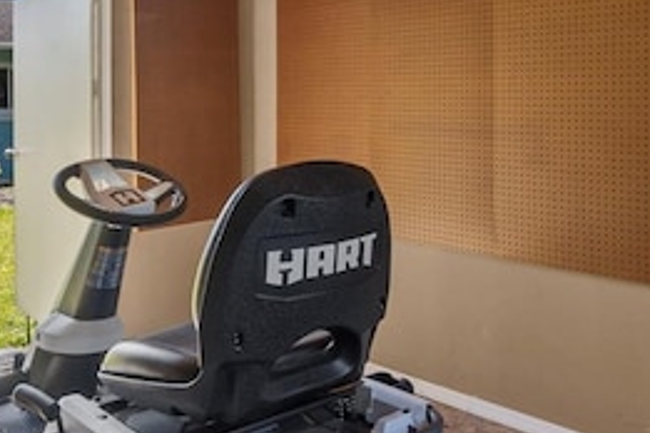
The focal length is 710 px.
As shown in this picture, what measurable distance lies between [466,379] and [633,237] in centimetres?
104

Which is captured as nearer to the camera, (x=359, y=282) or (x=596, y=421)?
(x=359, y=282)

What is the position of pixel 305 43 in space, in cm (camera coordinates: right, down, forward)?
(-12, -96, 377)

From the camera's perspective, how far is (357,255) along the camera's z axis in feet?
4.73

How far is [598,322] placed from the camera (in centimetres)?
292

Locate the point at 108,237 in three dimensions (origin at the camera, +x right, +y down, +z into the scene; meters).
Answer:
(-0.67, 0.06, 2.17)

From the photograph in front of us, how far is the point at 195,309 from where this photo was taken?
1337 millimetres

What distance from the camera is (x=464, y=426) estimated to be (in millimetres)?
3210

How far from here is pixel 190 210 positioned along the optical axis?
3932 mm

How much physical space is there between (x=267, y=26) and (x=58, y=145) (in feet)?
4.44

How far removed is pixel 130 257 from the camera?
374cm

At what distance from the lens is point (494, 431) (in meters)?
3.16

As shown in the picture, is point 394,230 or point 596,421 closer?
point 596,421

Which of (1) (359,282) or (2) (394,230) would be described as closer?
(1) (359,282)

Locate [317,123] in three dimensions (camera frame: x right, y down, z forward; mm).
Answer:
(-49, -520, 3795)

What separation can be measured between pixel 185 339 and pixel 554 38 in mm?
1855

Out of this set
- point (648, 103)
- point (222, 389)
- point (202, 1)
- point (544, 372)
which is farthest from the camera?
point (202, 1)

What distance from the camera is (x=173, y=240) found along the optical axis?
393cm

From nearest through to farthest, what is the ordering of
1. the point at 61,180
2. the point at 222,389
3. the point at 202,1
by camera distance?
the point at 222,389 < the point at 61,180 < the point at 202,1

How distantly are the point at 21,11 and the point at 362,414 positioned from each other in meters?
3.48

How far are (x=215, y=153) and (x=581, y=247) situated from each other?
2.02 meters

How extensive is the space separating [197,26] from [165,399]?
2.78 meters

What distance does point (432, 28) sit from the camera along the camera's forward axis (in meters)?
3.22
